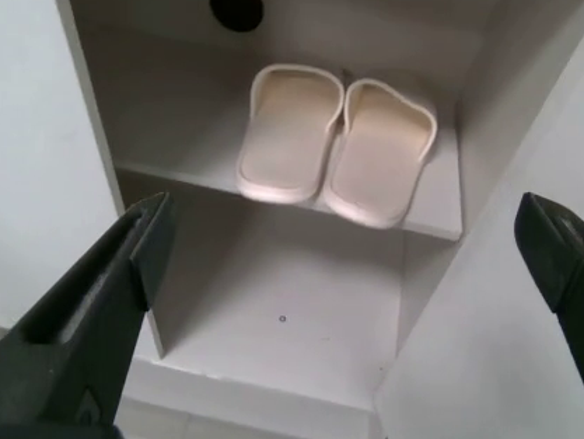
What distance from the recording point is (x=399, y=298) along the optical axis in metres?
0.581

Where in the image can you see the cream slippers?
(374, 159)

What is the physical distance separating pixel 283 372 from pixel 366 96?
1.013 feet

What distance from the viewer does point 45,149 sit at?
273 mm

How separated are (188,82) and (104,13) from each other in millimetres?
138

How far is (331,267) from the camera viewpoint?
23.91 inches

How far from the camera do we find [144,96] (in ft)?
1.553

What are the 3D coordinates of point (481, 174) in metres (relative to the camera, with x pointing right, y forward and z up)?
(0.158, 0.373, 0.037)

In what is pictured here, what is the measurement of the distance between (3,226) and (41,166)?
80 millimetres

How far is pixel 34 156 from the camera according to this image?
280 millimetres

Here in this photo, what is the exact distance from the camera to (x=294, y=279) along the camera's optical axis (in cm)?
59.6

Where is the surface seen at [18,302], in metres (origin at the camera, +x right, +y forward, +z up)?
(-0.239, 0.412, -0.073)

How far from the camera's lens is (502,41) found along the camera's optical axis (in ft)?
1.281

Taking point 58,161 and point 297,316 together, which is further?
point 297,316

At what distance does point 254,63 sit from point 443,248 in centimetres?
28.4

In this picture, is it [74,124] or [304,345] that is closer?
[74,124]

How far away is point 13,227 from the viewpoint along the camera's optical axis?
0.333m
